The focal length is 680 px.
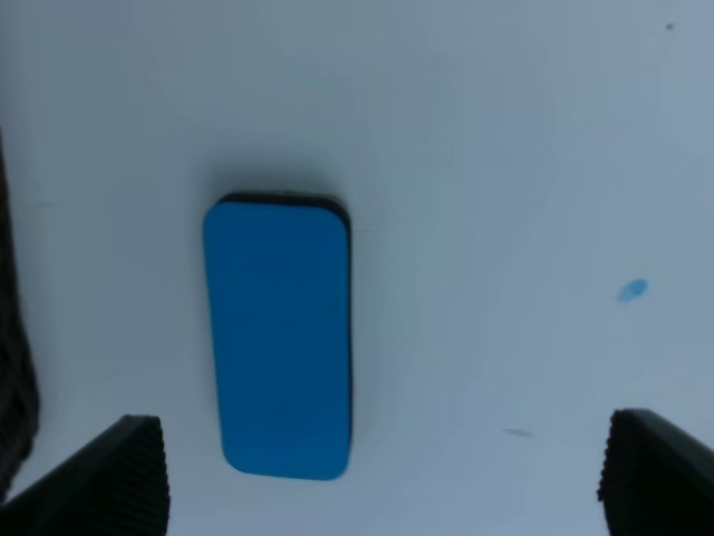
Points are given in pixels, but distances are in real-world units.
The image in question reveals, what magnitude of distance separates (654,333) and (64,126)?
21.8cm

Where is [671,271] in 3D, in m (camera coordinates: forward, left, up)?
(0.233, -0.107, -0.002)

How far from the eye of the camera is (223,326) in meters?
0.244

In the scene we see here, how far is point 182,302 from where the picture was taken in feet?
0.847

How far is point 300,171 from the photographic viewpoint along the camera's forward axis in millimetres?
233

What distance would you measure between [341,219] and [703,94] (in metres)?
0.119

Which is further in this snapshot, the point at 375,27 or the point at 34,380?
the point at 34,380

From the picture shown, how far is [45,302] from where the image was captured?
0.868 feet

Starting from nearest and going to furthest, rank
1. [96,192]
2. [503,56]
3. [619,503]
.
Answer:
[619,503] < [503,56] < [96,192]

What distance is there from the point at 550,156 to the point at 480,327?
0.218 ft

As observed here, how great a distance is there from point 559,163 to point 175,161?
0.130 meters

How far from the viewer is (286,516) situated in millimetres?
293

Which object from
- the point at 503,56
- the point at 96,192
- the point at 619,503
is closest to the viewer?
the point at 619,503

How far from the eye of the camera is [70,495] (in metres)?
0.086

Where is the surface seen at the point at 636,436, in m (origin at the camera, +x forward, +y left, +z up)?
(0.103, -0.042, -0.026)

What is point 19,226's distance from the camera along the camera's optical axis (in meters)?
0.253

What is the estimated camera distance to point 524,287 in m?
0.241

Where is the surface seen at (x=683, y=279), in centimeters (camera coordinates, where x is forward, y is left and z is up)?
(23.4, -11.2, -0.5)

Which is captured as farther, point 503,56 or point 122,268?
point 122,268

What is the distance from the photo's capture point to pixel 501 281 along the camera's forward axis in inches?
9.49

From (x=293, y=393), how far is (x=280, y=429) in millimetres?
17

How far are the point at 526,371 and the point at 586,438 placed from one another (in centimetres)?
3.7

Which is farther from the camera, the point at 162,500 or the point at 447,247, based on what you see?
the point at 447,247
